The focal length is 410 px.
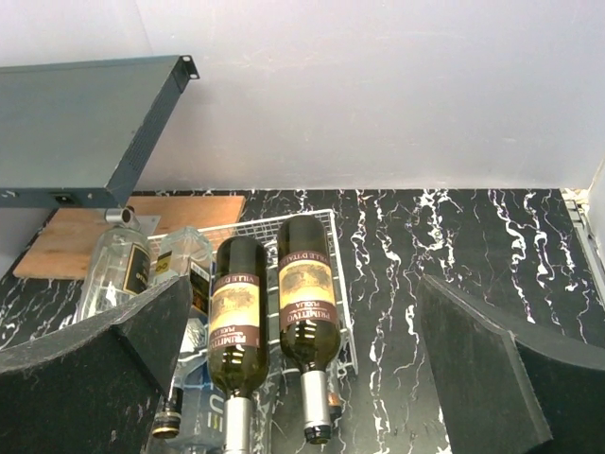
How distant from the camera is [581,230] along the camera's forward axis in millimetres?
717

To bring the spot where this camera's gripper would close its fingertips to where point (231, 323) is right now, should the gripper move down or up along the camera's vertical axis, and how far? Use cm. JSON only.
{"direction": "down", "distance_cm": 9.4}

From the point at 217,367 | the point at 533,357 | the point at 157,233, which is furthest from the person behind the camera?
the point at 157,233

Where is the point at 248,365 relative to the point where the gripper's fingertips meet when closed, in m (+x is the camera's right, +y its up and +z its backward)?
(-0.062, -0.137, -0.315)

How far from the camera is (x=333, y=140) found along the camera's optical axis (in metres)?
0.788

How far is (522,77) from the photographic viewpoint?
25.17 inches

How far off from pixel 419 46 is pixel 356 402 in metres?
0.539

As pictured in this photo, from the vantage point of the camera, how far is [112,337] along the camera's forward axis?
3.61 inches

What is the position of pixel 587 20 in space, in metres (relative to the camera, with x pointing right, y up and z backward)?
(0.398, 0.289, -0.564)

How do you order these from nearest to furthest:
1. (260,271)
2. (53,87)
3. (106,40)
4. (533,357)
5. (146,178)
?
1. (533,357)
2. (260,271)
3. (53,87)
4. (106,40)
5. (146,178)

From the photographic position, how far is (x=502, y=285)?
66.0cm

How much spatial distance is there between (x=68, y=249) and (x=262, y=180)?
1.393 ft

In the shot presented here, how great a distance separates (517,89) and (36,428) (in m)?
0.753

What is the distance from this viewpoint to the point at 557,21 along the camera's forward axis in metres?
0.572

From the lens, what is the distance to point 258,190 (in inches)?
35.61

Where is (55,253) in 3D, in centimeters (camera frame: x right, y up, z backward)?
(-50.8, -5.4, -84.3)

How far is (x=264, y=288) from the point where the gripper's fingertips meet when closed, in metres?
0.397

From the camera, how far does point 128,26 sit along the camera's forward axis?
0.680 meters

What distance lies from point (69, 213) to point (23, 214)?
11.5cm

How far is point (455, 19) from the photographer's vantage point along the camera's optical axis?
593mm

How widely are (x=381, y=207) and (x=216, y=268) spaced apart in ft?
1.248

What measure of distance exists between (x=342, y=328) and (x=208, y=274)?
211mm

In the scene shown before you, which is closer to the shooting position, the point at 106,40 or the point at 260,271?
the point at 260,271

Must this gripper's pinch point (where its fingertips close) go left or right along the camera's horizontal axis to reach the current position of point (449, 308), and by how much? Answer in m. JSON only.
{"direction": "right", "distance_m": 0.042}

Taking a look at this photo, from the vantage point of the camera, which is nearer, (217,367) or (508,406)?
(508,406)

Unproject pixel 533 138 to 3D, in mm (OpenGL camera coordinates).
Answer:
(410, 157, -718)

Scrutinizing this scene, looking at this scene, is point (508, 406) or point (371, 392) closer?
point (508, 406)
